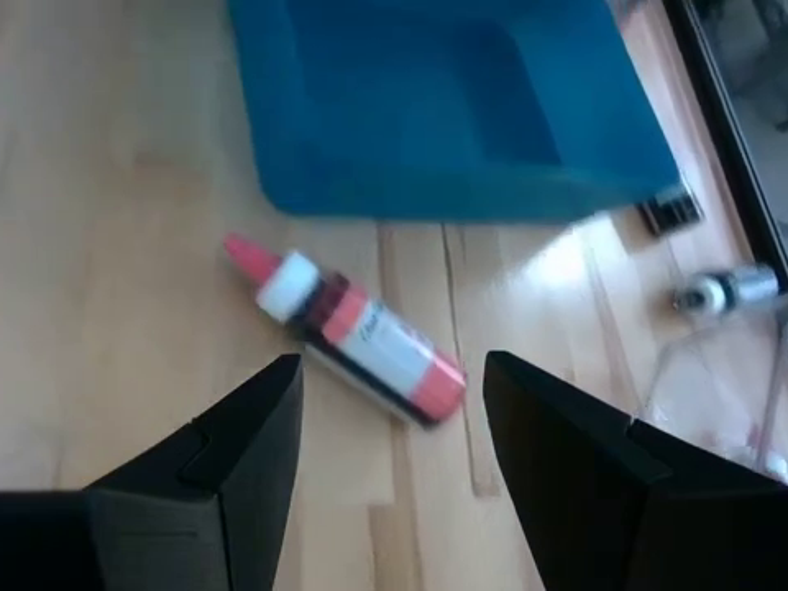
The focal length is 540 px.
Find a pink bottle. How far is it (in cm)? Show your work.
Position in the image: (350, 335)
Edge pixels: (228, 239), (455, 410)
Span in the image = √((455 − 228)² + (410 − 239)²) = 284 px
True span ≈ 11.6 cm
Depth = focal length × true span ÷ span in the image = 540 × 11.6 ÷ 284 = 22.1 cm
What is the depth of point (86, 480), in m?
0.179
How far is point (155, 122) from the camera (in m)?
0.240
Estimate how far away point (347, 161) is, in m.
0.208
